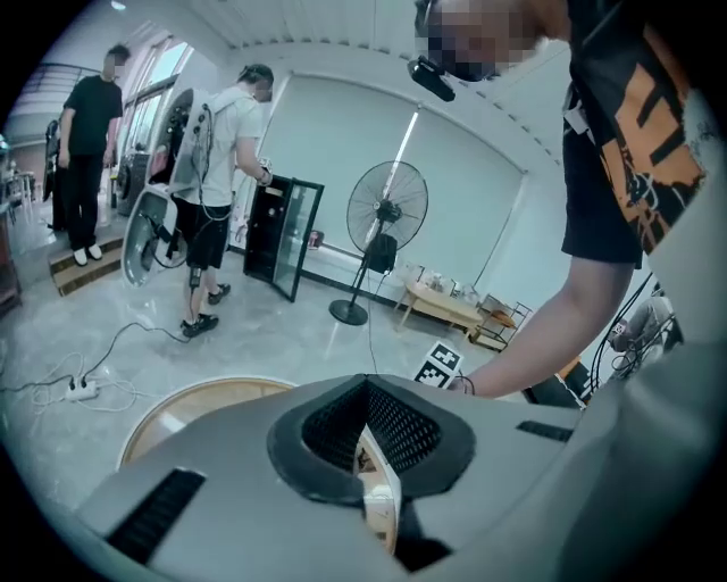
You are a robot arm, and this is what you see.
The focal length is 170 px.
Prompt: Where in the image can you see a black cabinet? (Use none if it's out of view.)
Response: (282, 233)

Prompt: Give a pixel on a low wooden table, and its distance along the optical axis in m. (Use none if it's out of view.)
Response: (444, 305), 1.57m

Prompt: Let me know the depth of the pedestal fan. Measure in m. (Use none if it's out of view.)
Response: Approx. 1.29m

